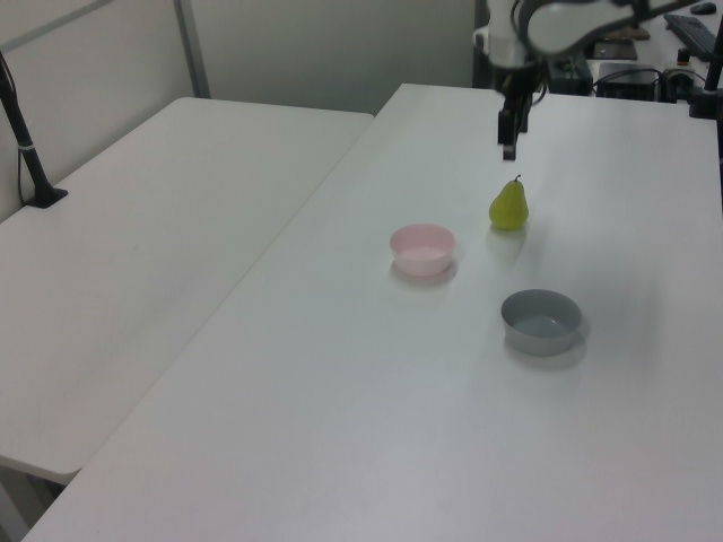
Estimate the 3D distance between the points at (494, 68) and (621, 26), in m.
0.250
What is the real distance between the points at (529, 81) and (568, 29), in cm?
19.0
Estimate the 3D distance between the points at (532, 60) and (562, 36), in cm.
14.2
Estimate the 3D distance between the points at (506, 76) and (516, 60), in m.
0.036
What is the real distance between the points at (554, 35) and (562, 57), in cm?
4.3
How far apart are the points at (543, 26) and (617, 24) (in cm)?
9.2
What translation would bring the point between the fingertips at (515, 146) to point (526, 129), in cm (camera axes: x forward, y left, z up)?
1.9, -2.5, 3.4
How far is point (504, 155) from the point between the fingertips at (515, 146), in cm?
5.1
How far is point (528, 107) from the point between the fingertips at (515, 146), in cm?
6.9
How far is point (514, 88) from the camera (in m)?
1.105
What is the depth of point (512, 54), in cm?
106.1
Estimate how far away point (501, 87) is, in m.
1.117
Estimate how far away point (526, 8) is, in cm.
93.3
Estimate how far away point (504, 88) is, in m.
1.113
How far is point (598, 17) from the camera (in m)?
0.894
